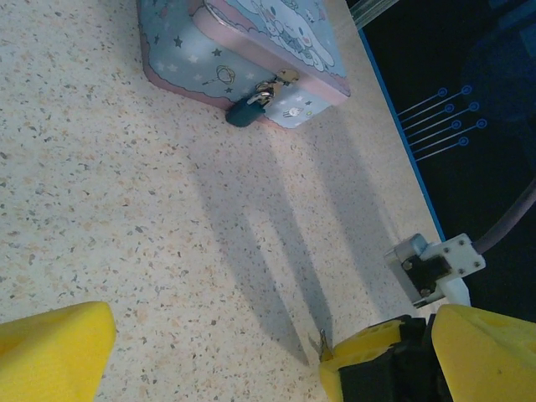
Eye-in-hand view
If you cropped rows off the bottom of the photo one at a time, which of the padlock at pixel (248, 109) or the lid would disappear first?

The padlock

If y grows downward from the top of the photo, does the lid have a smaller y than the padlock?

Yes

